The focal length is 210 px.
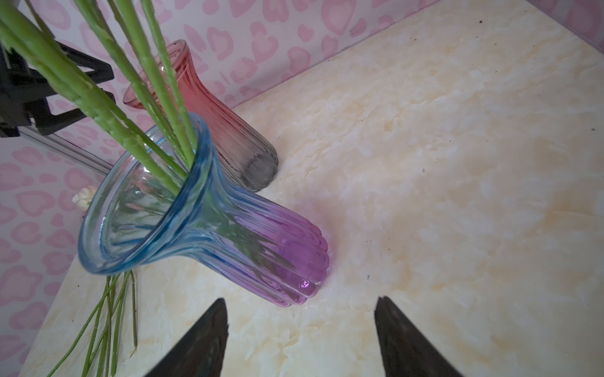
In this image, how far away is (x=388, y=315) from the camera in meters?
0.080

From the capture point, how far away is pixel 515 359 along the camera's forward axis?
176 millimetres

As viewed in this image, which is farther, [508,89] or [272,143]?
[272,143]

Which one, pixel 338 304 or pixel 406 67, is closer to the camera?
pixel 338 304

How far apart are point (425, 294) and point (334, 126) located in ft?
0.900

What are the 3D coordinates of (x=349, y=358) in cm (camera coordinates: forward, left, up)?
(22.5, -5.2, -16.9)

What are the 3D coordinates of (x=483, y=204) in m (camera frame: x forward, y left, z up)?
(0.233, -0.202, -0.016)

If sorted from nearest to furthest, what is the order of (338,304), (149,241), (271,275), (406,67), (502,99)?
1. (149,241)
2. (271,275)
3. (338,304)
4. (502,99)
5. (406,67)

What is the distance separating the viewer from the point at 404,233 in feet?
0.836

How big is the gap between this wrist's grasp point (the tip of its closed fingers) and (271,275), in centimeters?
11.0

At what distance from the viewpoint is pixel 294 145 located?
0.407 metres

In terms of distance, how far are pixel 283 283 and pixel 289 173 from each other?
7.98 inches

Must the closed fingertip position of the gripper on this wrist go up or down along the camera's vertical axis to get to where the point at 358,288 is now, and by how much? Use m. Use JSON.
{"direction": "down", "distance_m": 0.060}

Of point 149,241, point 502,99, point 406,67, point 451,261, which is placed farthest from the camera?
point 406,67

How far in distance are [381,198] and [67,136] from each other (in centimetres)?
94.6

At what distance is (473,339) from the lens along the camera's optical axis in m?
0.192

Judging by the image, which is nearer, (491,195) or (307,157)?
(491,195)

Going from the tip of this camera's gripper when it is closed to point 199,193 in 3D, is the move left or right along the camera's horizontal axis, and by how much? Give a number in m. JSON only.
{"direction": "left", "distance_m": 0.050}

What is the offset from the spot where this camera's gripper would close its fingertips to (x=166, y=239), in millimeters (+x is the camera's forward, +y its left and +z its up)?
(7, 63, 28)

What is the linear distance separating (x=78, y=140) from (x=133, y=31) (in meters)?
0.906

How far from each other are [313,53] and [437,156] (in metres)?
0.382

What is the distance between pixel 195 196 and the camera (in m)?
0.105

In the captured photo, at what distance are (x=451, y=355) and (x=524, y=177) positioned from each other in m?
0.189

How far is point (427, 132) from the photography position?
300mm

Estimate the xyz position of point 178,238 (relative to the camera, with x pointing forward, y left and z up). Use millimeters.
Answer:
(109, 63, -24)

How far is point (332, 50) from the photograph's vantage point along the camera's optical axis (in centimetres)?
50.6

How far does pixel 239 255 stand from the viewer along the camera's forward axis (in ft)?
0.545
